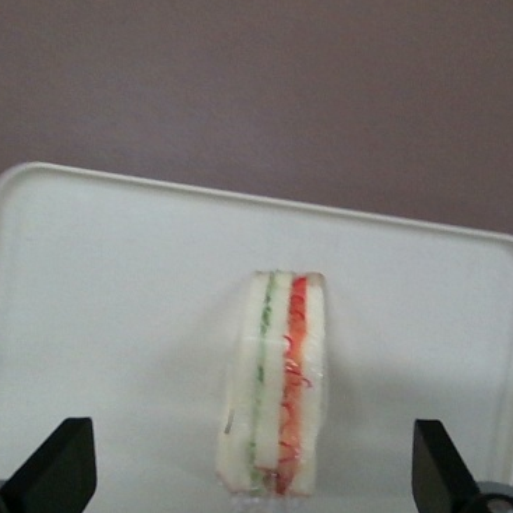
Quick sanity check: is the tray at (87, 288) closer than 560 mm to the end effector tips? Yes.
